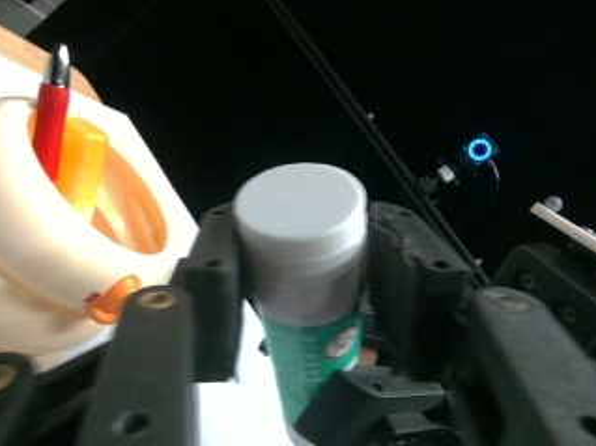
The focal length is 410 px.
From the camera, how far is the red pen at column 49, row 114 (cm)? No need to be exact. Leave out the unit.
15
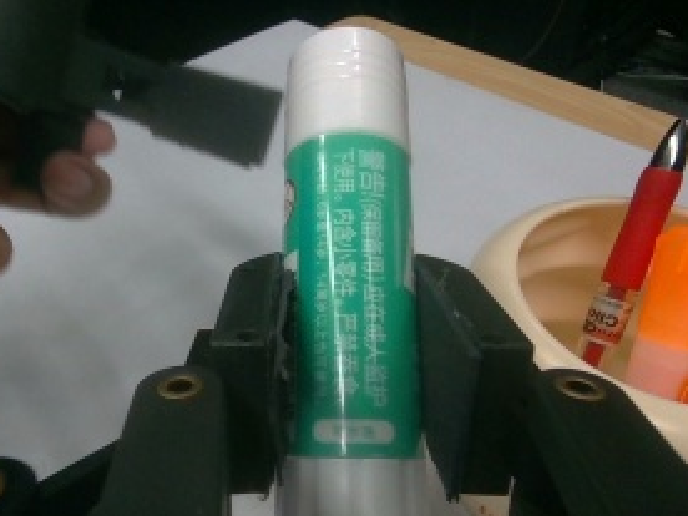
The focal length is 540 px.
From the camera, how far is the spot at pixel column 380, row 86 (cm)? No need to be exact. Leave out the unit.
10
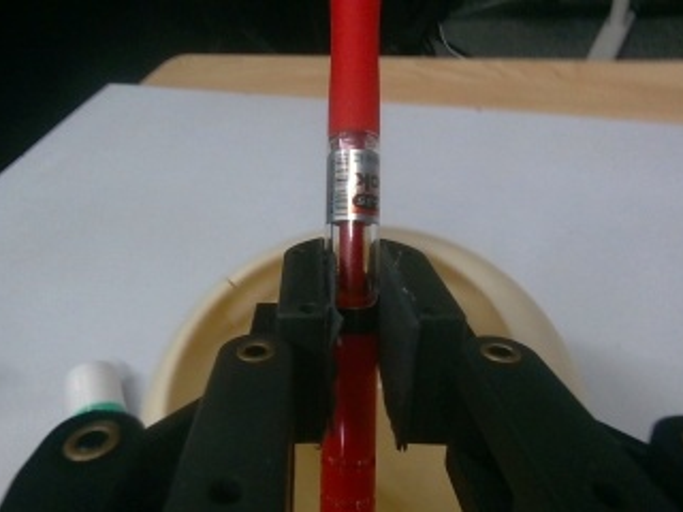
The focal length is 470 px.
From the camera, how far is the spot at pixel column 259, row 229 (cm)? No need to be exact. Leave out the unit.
28
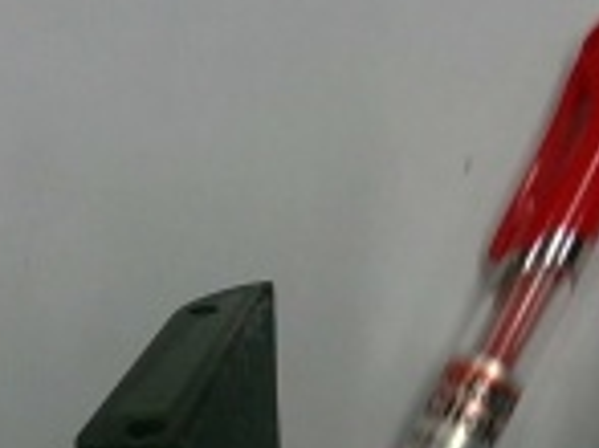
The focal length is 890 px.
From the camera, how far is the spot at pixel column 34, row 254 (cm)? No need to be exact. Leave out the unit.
15
